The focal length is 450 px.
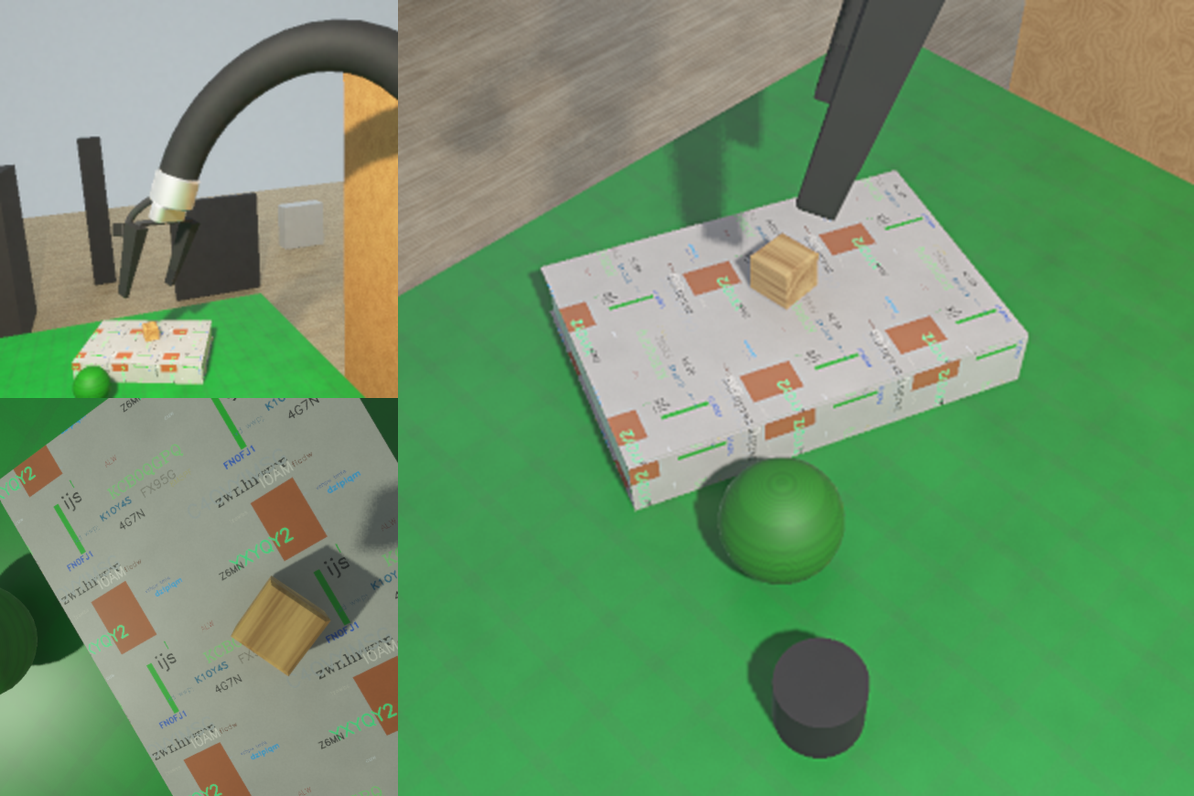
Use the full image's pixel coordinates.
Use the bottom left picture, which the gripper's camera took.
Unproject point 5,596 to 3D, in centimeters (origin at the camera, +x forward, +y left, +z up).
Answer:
(20.8, 9.2, 0.0)

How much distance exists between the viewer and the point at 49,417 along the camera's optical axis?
22.3 cm

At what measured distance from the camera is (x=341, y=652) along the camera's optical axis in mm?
179

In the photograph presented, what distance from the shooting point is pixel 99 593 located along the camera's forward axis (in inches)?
7.61

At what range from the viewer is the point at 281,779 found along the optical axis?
18.9cm

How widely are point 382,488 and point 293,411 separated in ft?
0.147

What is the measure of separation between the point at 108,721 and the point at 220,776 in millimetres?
73

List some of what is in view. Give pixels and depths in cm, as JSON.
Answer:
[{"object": "cube", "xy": [280, 626], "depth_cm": 15.7}, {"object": "book", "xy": [195, 551], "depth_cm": 18.4}]

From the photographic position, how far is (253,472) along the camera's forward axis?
0.579 feet

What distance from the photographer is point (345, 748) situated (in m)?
0.183

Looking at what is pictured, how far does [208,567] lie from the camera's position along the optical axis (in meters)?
0.184

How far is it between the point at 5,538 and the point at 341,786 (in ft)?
0.659

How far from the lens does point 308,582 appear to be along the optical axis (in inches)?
7.00

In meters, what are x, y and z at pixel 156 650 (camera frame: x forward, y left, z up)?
(0.192, 0.019, -0.023)
